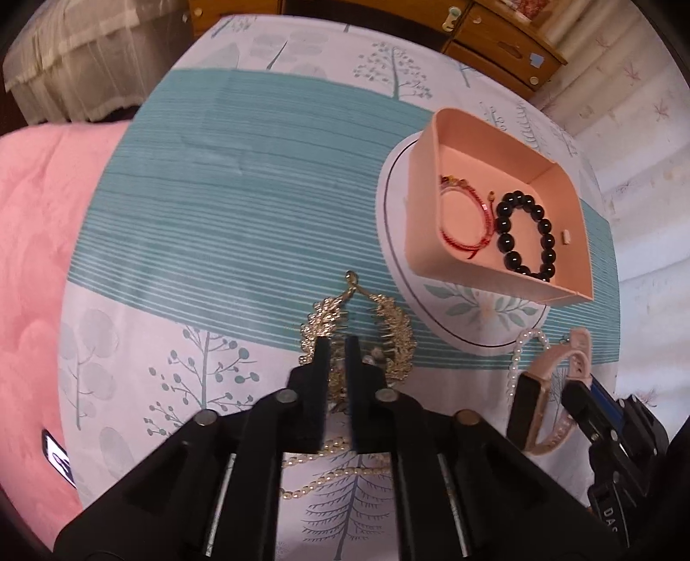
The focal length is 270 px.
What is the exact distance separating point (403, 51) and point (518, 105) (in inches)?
7.48

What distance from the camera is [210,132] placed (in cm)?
17.1

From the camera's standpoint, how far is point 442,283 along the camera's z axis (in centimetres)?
17.6

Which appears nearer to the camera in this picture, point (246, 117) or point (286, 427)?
point (286, 427)

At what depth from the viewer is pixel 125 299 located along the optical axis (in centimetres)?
13.5

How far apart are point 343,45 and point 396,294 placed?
283mm

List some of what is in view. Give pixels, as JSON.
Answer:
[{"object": "pink quilt", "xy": [39, 258]}]

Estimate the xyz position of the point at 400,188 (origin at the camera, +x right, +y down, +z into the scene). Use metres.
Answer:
(0.047, -0.061, 0.187)

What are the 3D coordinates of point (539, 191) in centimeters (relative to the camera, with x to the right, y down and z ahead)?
(21.7, -8.6, 21.6)

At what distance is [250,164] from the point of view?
171 mm

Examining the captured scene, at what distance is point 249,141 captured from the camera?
175 mm

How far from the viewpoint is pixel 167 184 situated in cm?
15.6

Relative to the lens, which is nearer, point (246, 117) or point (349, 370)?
point (349, 370)

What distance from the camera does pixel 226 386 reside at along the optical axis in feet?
0.451

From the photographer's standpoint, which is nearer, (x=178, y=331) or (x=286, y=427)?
(x=286, y=427)

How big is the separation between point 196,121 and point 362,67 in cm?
17.4

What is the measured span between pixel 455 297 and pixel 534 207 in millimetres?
136

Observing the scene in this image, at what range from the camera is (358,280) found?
166 millimetres
